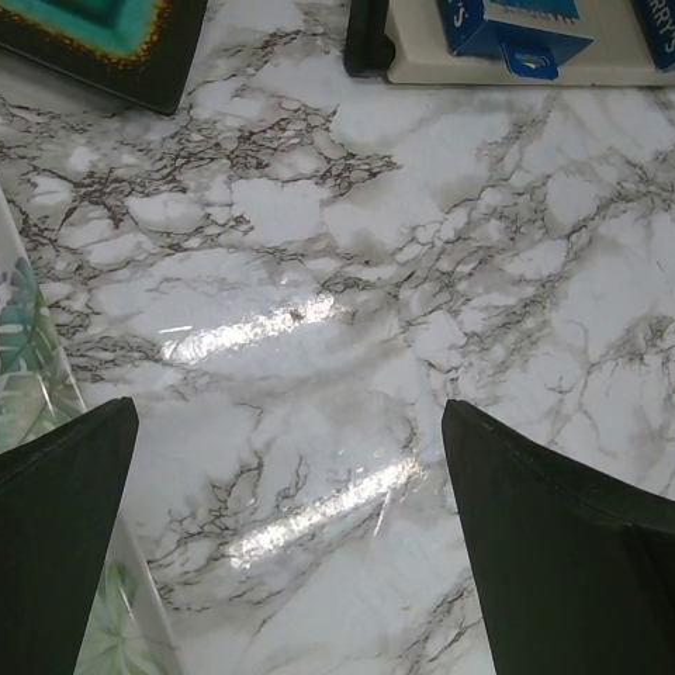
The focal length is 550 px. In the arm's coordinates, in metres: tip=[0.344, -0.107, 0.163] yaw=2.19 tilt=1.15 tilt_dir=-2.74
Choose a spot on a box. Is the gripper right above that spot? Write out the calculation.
Box: at (537, 35)
Spot straight below the gripper: (169, 440)
Gap right in the image ≈ 0.214 m
Gap up in the image ≈ 0.271 m
Image right, in the arm's axes = (cos(yaw), sin(yaw)) = (cos(2.19), sin(2.19)) = (-0.580, 0.814)
Image up, in the arm's axes = (-sin(yaw), cos(yaw)) = (-0.814, -0.580)
Move = gap right * image right + gap up * image up = 0.214 * (-0.580, 0.814) + 0.271 * (-0.814, -0.580) = (-0.345, 0.017) m
Target = tip + move = (0.344, -0.107) + (-0.345, 0.017) = (-0.001, -0.090) m
Distance to move = sqrt((-0.345)^2 + 0.017^2) = 0.345 m
Lined up (within 0.02 m)? 0.345 >= 0.02, so no
